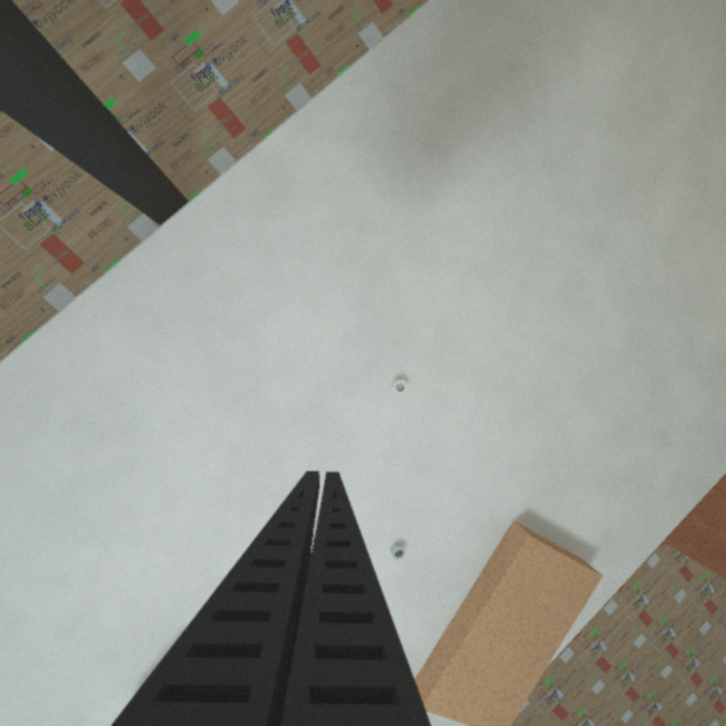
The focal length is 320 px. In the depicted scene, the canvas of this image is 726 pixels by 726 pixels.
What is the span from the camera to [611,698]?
4.678ft

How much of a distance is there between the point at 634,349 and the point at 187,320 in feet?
1.433

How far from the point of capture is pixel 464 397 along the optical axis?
303mm

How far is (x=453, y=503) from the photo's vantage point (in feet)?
1.032

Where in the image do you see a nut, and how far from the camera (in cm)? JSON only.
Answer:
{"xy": [403, 386], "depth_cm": 28.5}

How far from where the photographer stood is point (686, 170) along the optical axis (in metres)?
0.323

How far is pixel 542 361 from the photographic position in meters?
0.316

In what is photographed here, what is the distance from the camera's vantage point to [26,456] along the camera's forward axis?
0.768 ft

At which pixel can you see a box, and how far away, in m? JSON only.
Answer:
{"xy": [506, 630], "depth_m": 0.316}

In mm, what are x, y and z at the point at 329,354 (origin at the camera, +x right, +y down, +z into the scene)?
(-28, -7, 271)

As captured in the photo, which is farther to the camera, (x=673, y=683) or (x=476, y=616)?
(x=673, y=683)

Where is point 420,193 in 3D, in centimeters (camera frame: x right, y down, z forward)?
(4.9, -14.5, 27.0)

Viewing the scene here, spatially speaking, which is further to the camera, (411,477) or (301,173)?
(411,477)

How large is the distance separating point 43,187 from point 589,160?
3.733ft

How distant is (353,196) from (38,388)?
27.8cm

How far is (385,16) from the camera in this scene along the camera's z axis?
89.1cm

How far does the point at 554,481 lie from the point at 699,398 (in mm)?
206

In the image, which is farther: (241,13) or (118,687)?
(241,13)

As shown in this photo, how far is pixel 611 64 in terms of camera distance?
29.2 cm
